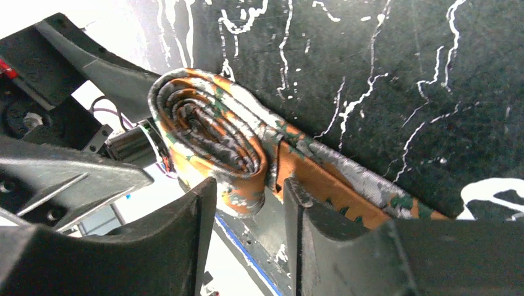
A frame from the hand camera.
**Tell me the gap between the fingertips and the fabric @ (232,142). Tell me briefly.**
My estimate: 3.2 centimetres.

